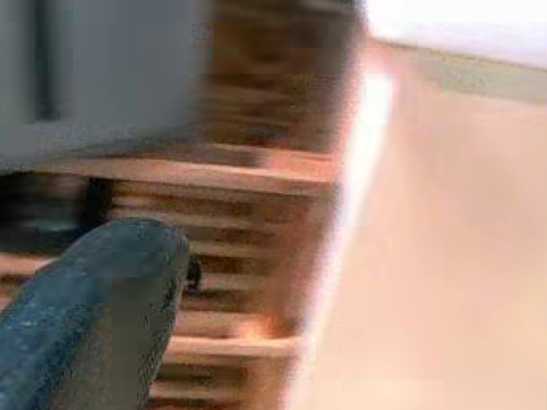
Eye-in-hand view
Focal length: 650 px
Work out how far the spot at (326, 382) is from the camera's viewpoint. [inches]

21.6

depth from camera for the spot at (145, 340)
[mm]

87

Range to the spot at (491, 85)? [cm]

35.5

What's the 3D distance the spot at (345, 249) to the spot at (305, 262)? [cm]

3.9

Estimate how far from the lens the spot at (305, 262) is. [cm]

46.4

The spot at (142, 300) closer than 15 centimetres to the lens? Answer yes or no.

yes

